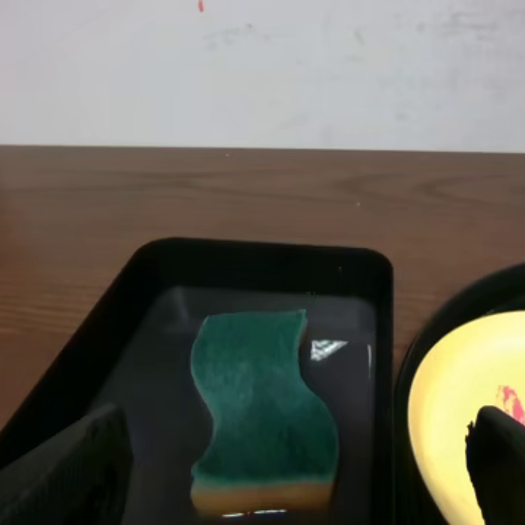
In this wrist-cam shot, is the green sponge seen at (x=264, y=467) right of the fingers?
no
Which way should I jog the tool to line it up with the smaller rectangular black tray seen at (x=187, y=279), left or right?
left
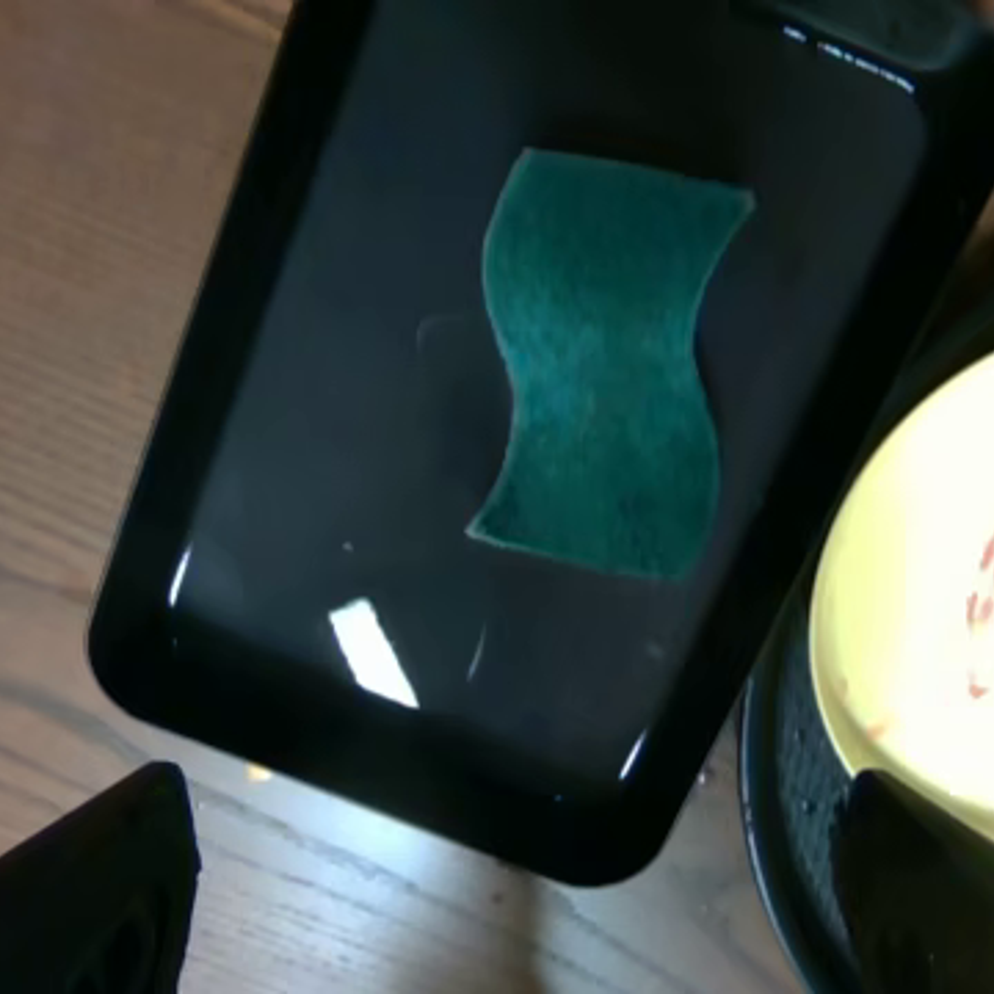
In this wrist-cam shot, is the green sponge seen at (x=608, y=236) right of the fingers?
yes
